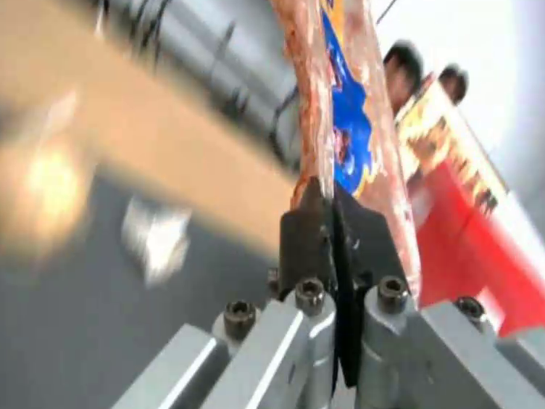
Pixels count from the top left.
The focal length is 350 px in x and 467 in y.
[INFO] the surface at [146, 352] depth from viewpoint: 307 mm
[INFO] the surface at [211, 49] observed depth: 3117 mm
[INFO] 3D distance between the surface at [266, 56] and the surface at [211, 49]: 545 mm
